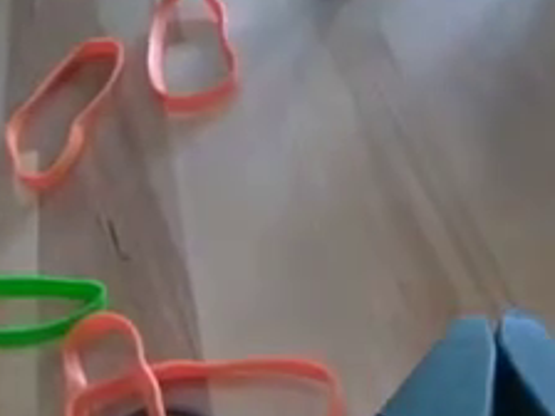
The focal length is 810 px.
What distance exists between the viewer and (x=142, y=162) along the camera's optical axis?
0.929 ft

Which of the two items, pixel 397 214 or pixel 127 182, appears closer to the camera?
pixel 397 214

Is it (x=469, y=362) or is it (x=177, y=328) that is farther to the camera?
(x=177, y=328)

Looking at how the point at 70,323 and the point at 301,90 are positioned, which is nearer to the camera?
the point at 70,323

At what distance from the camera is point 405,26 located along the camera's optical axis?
12.59 inches

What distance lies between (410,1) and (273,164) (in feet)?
0.36

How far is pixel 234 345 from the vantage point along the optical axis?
0.23 m

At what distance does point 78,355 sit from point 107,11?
0.17 meters

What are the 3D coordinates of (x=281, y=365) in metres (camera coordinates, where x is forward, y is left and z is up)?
(0.216, -0.002, -0.042)

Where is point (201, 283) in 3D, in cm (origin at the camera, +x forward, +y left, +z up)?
(24.3, 2.1, -2.2)

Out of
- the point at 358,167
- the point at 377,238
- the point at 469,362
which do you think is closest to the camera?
the point at 469,362

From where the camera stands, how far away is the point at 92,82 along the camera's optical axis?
31.8cm

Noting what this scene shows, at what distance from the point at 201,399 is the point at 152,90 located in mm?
136

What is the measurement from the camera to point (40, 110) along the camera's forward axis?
31.1 cm

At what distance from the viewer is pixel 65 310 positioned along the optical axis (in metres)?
0.24

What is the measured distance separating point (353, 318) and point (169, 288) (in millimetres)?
55

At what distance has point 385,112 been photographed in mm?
285

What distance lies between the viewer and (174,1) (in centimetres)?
35.2

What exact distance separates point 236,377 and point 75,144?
114mm

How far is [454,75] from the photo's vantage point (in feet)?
0.97

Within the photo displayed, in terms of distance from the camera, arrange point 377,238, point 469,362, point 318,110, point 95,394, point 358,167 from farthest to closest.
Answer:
point 318,110 → point 358,167 → point 377,238 → point 95,394 → point 469,362

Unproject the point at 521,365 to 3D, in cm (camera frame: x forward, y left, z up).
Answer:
(8.3, -2.6, -1.7)

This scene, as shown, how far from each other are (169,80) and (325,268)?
0.369 feet
